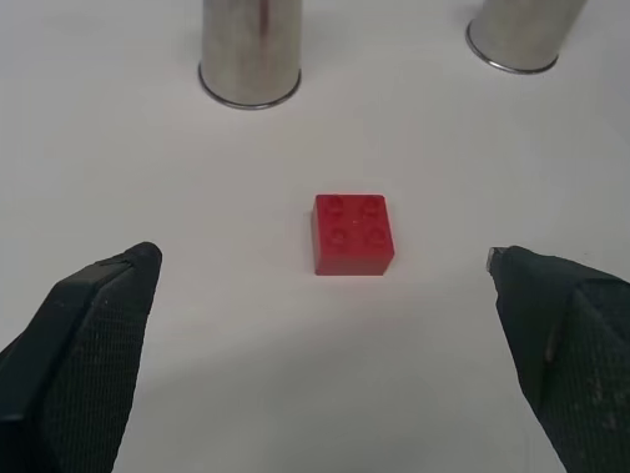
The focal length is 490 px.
> Estimate the real-world distance between point (352, 251) and point (225, 84). A rough figure will do. Reply in plain English.
Somewhere around 12 centimetres.
> Which one is closer up, point (310, 210) or point (109, 270)? Reply in plain English.
Point (109, 270) is closer to the camera.
> Give the 3D distance separating point (523, 58) and point (588, 411). A rough figure will do. Reply in plain English.
About 28 centimetres apart.
> ok so point (352, 251) and point (523, 58), which one is further away from the camera in this shot
Reply in plain English.
Point (523, 58) lies farther out.
> Measure point (310, 210) to point (203, 43), straight line. A rough figure will do. Reply in plain English.
Roughly 11 centimetres.
